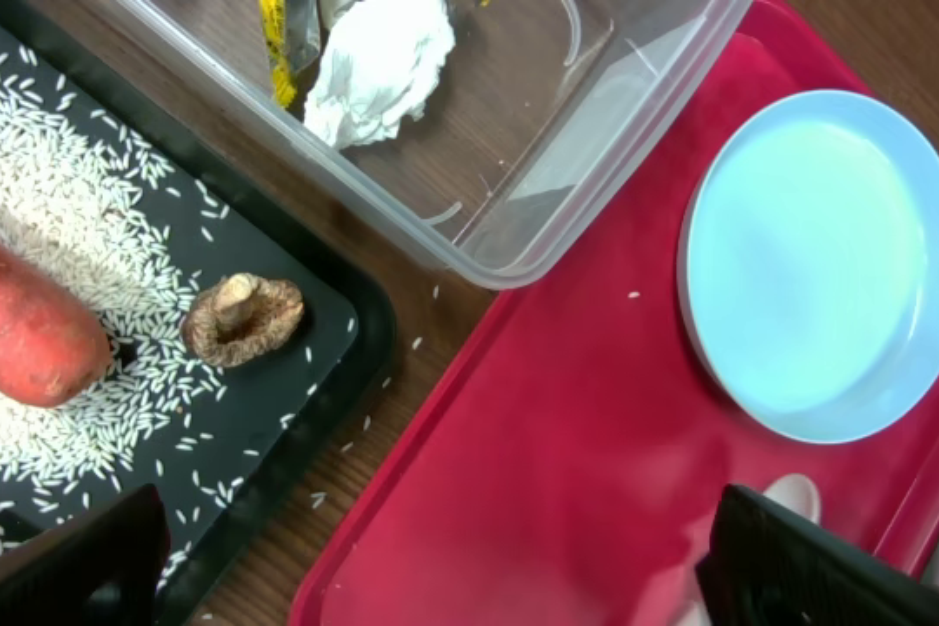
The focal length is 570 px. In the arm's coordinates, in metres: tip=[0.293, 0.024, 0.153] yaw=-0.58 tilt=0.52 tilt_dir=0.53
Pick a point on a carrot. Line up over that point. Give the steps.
Carrot: at (28, 336)
Spot straight below the gripper: (354, 392)
Offset right in the image ≈ -0.112 m
Offset up in the image ≈ 0.026 m
Image right, in the arm's axes = (cos(yaw), sin(yaw)) = (cos(-0.58), sin(-0.58)) = (0.836, -0.548)
Image up, in the arm's axes = (-sin(yaw), cos(yaw)) = (0.548, 0.836)
Move = offset right × image right + offset up × image up = -0.112 × (0.836, -0.548) + 0.026 × (0.548, 0.836) = (-0.079, 0.083) m
Target = tip + move = (0.293, 0.024) + (-0.079, 0.083) = (0.214, 0.107) m
Length of the move = √((-0.079)² + 0.083²) = 0.115 m
Lined up to begin with (within 0.02 m)? 0.115 ≥ 0.02, so no
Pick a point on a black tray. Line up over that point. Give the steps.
Black tray: at (282, 251)
Spot straight below the gripper: (354, 392)
Offset right in the image ≈ -0.031 m
Offset up in the image ≈ 0.061 m
Image right, in the arm's axes = (cos(yaw), sin(yaw)) = (cos(-0.58), sin(-0.58)) = (0.836, -0.548)
Image up, in the arm's axes = (-sin(yaw), cos(yaw)) = (0.548, 0.836)
Move = offset right × image right + offset up × image up = -0.031 × (0.836, -0.548) + 0.061 × (0.548, 0.836) = (0.008, 0.068) m
Target = tip + move = (0.293, 0.024) + (0.008, 0.068) = (0.301, 0.092) m
Length of the move = √(0.008² + 0.068²) = 0.068 m
Lined up to begin with (within 0.02 m)? 0.068 ≥ 0.02, so no
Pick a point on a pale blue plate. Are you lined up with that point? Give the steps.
Pale blue plate: at (823, 254)
Spot straight below the gripper: (354, 392)
Offset right in the image ≈ 0.262 m
Offset up in the image ≈ 0.070 m
Image right, in the arm's axes = (cos(yaw), sin(yaw)) = (cos(-0.58), sin(-0.58)) = (0.836, -0.548)
Image up, in the arm's axes = (-sin(yaw), cos(yaw)) = (0.548, 0.836)
Move = offset right × image right + offset up × image up = 0.262 × (0.836, -0.548) + 0.070 × (0.548, 0.836) = (0.257, -0.085) m
Target = tip + move = (0.293, 0.024) + (0.257, -0.085) = (0.550, -0.061) m
Length of the move = √(0.257² + (-0.085)²) = 0.271 m
Lined up (within 0.02 m)? 0.271 ≥ 0.02, so no
